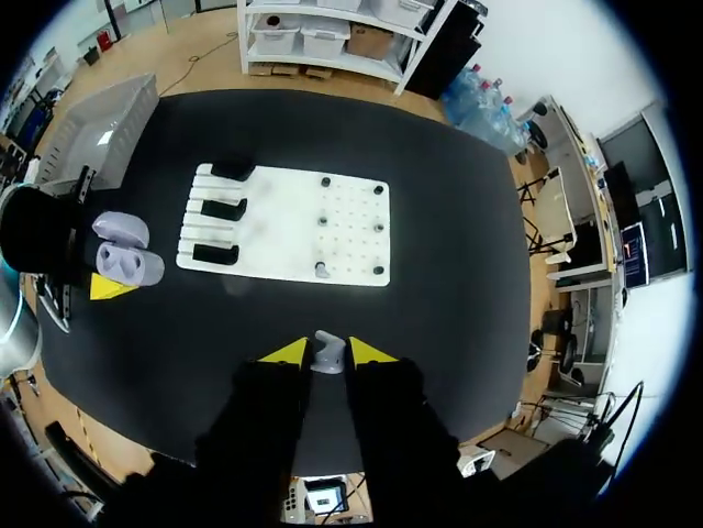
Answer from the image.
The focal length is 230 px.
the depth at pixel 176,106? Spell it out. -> Thirty centimetres.
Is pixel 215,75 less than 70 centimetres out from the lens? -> No.
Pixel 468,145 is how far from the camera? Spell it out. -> Forty-two centimetres.
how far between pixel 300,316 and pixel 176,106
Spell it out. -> Forty-six centimetres.
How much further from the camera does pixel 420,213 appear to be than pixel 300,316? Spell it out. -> Six centimetres.
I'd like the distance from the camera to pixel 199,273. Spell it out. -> Twenty-seven centimetres.
